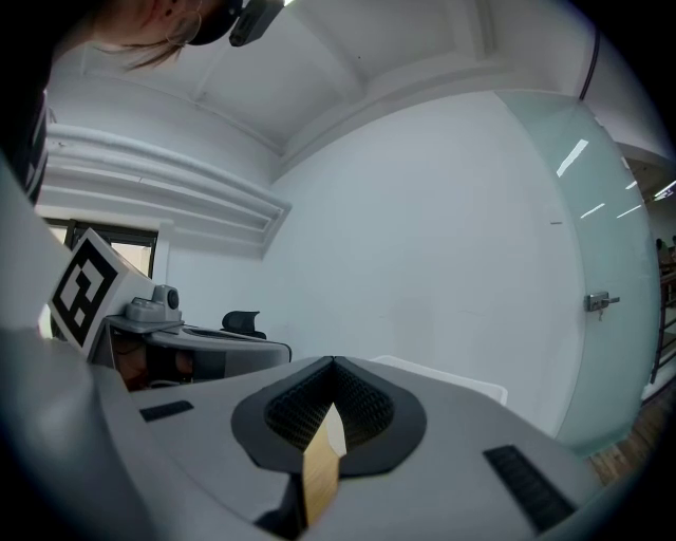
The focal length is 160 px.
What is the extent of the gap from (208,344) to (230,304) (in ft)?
5.49

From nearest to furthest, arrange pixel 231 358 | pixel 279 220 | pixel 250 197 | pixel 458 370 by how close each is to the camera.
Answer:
pixel 231 358, pixel 458 370, pixel 250 197, pixel 279 220

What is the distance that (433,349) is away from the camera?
0.78 m

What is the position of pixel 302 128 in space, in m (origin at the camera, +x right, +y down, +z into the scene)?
(-0.511, -2.064, 1.785)

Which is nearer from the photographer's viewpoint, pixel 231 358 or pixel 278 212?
pixel 231 358

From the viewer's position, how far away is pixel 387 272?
974 mm

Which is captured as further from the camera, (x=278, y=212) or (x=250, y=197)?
(x=278, y=212)

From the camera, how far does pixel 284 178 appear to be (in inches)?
66.44

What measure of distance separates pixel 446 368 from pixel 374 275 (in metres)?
0.71

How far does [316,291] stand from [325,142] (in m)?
1.68

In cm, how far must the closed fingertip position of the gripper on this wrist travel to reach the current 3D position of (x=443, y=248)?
93.5

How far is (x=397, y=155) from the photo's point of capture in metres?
0.97

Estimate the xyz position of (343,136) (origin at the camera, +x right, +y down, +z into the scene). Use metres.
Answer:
(0.049, -1.304, 1.253)

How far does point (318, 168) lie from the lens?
1.39 meters

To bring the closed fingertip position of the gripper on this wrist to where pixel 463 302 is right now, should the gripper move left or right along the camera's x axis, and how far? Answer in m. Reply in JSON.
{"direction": "right", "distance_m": 0.673}

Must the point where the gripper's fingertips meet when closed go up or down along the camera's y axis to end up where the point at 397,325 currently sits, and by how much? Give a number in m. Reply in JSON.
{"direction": "down", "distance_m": 0.262}

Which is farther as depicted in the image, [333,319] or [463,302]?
[333,319]

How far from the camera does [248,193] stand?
49.24 inches

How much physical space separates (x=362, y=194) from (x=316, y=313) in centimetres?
97.8

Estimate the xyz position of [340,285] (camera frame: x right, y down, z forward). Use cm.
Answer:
(1.5, 8.8, 115.0)

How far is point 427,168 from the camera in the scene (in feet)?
2.81

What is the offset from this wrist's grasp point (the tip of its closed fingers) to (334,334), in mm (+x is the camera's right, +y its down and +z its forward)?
(-25, 398, 1039)

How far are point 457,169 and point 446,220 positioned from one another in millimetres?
359

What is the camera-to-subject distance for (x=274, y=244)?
5.394 feet

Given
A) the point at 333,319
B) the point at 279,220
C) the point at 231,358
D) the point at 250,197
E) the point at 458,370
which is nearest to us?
the point at 231,358

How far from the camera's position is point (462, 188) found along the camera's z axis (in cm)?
74.3

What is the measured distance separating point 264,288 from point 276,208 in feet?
2.93
